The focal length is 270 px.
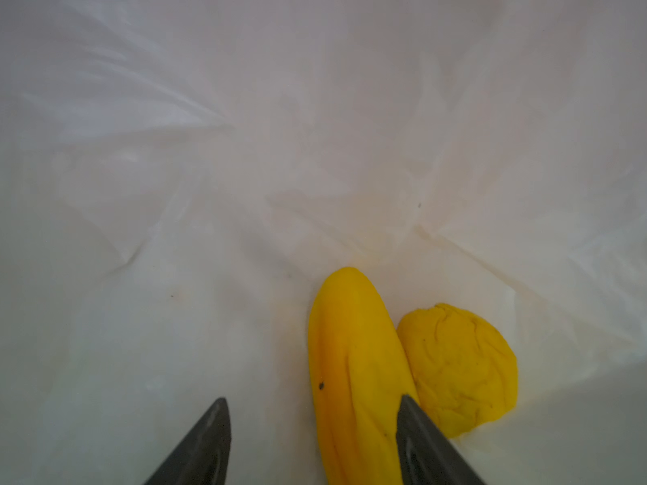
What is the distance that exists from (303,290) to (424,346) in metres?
0.088

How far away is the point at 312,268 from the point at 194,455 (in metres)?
0.154

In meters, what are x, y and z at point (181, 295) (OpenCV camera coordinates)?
(-0.089, 0.031, 0.164)

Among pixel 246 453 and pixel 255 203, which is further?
pixel 255 203

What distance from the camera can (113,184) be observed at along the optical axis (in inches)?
7.38

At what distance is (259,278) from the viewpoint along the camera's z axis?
191 millimetres

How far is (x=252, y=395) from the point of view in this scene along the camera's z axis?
5.88 inches

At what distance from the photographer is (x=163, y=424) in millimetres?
127

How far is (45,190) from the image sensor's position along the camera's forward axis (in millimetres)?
167

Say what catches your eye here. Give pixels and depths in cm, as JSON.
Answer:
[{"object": "round yellow fruit", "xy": [462, 365], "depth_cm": 15.8}, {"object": "long yellow fruit", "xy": [353, 357], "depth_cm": 14.1}]

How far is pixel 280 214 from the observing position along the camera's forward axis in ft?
0.758

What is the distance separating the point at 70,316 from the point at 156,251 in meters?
0.054

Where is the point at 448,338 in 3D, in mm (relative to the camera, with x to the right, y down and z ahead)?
(75, 55, 165)

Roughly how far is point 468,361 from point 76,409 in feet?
0.668

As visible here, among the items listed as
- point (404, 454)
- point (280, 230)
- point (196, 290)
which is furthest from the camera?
point (280, 230)

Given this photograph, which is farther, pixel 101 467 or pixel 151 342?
pixel 151 342

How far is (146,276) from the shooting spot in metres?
0.162

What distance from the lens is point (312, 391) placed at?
0.153 metres
